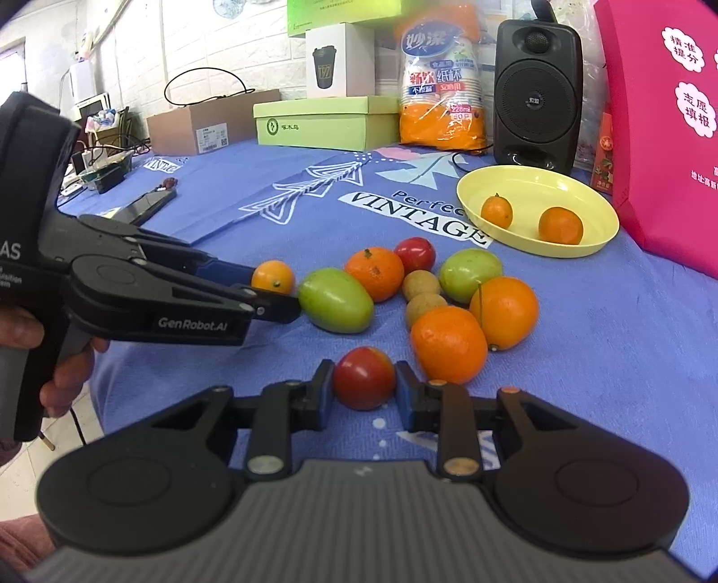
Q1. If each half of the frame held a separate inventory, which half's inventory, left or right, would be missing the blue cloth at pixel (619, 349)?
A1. left

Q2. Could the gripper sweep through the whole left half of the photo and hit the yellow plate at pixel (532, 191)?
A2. no

